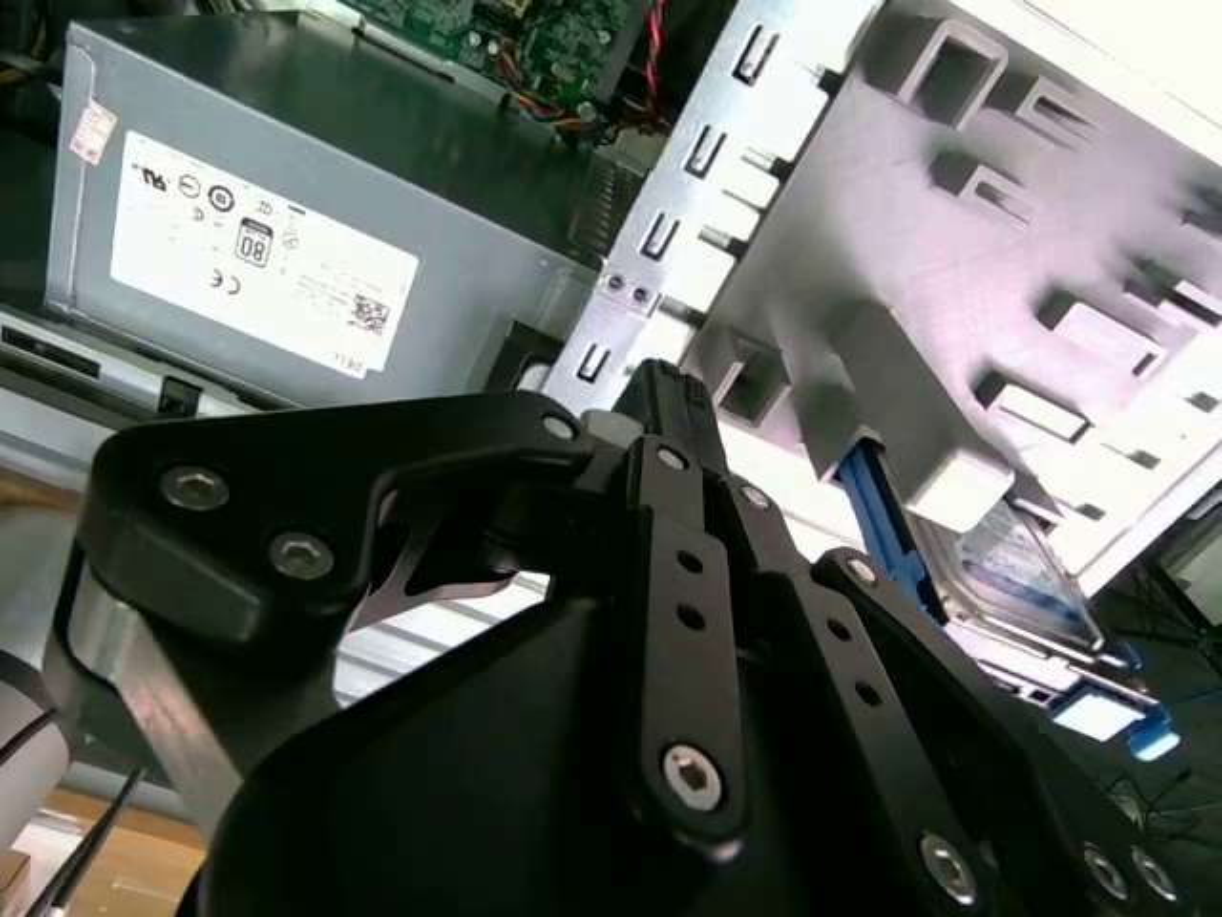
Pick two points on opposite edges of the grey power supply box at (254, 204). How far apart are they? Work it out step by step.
Real size: about 13.8 cm
Edges: (57, 188), (580, 233)
Size in the image = sqrt((580 - 57)^2 + (233 - 188)^2) = 525 px
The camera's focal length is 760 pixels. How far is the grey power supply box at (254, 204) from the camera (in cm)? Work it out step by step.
Depth = focal length * real size / size in the image = 760 * 13.8 / 525 = 20.0 cm
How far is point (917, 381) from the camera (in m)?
0.294
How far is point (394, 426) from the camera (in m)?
0.098
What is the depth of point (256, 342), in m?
0.217
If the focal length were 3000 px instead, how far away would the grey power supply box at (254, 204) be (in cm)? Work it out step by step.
Depth = focal length * real size / size in the image = 3000 * 13.8 / 525 = 78.9 cm
